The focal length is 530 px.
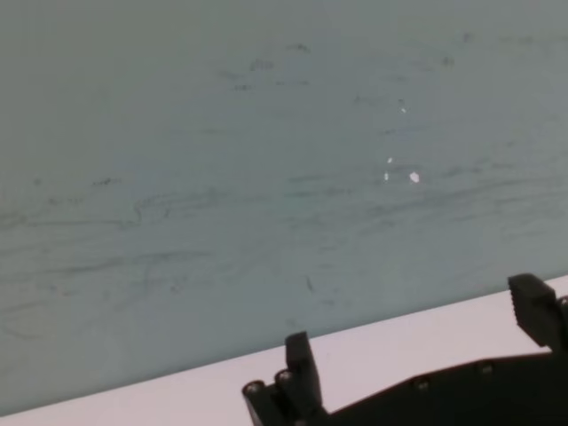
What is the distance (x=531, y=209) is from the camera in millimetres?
500

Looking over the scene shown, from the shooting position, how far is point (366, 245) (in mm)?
462

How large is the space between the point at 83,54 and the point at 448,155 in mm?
300

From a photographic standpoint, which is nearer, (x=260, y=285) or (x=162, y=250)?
(x=162, y=250)

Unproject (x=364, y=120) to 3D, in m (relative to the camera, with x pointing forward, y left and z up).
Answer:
(0.436, -0.060, 0.084)

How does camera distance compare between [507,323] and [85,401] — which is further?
[507,323]

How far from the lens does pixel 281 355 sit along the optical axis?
1.442 ft

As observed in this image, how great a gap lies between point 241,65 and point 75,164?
5.54 inches

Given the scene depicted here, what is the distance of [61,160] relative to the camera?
0.382 meters

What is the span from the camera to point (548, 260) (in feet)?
1.706

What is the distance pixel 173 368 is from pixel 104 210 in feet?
0.465

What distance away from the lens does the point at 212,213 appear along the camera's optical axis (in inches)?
16.51

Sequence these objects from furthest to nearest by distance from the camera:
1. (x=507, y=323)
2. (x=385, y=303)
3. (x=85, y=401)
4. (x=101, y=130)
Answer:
(x=385, y=303)
(x=507, y=323)
(x=85, y=401)
(x=101, y=130)

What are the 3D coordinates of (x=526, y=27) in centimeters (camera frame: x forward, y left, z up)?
(45.6, -20.0, 16.6)

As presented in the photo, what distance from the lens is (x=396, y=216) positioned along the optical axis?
46.3cm

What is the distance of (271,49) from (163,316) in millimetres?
225

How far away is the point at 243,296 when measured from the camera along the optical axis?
0.442 meters

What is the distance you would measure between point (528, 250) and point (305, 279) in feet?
0.726

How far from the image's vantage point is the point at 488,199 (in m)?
0.484

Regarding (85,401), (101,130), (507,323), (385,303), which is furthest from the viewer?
(385,303)

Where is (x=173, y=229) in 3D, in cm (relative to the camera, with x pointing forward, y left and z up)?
(41.4, 9.1, -0.5)

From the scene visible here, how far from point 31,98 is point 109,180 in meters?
0.074

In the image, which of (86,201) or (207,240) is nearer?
(86,201)
